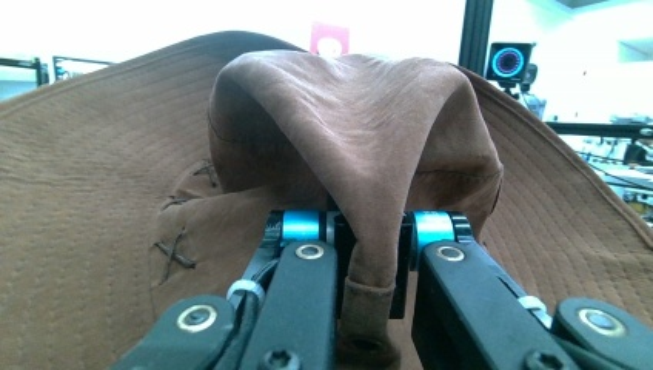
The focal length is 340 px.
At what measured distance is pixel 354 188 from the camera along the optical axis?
0.081m

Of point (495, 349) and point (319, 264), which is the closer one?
point (495, 349)

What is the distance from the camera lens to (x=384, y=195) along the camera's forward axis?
3.15 inches

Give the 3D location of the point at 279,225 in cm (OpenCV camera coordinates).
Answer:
(-1.2, 1.1, 8.7)

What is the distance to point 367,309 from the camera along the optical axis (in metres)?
0.079

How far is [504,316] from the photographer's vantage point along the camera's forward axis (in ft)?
0.187

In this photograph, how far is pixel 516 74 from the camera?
1.123m

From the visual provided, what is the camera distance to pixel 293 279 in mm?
66

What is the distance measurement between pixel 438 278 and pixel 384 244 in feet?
0.048

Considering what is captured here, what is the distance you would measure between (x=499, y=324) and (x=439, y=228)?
0.031 meters

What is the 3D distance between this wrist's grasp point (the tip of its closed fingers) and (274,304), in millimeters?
59

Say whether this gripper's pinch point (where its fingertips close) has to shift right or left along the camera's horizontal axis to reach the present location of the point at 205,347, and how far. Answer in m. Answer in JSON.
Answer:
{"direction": "left", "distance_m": 0.028}

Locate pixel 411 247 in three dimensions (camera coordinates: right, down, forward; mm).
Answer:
(22, 16, 86)

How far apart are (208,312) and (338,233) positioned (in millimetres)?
37

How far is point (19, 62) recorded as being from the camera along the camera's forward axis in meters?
2.120

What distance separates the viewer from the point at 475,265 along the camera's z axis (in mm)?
71

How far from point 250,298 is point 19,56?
2965 mm

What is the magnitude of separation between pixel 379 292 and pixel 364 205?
2.0 cm

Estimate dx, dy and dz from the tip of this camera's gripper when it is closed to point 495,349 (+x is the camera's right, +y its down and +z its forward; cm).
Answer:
(1.6, 1.8, -6.3)

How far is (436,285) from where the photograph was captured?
68mm

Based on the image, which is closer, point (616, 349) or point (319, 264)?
point (616, 349)

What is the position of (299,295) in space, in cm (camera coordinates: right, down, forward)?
(-0.5, 2.0, 6.2)
